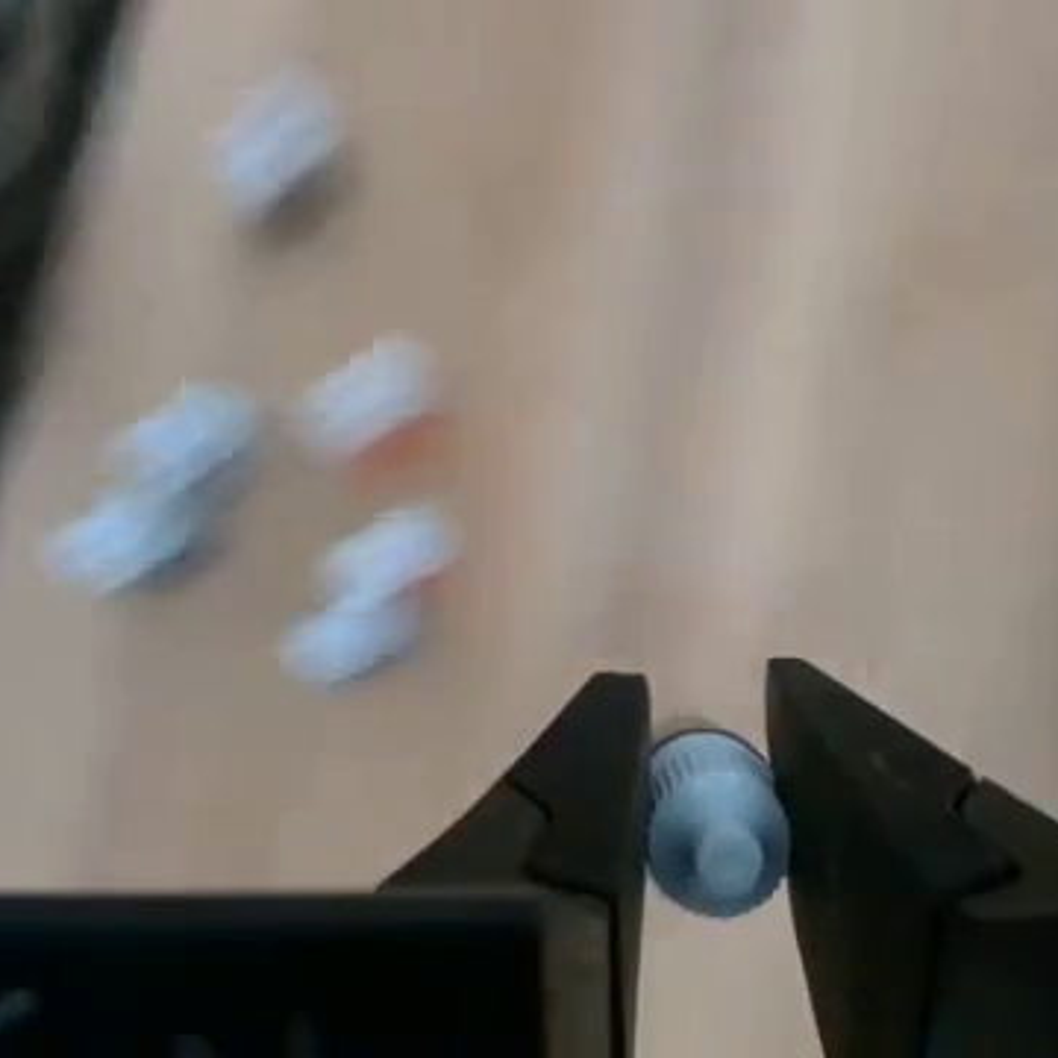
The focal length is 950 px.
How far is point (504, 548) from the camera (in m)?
0.253
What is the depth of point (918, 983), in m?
0.063
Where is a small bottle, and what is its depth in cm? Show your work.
Position in the image: (715, 818)
Endpoints: (718, 730), (718, 915)
Size in the image = 915 − 730 = 185 px
Real size ≈ 1.8 cm
Distance from the camera = focal length × real size ÷ size in the image = 950 × 1.8 ÷ 185 = 9.2 cm
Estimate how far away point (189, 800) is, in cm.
23.8
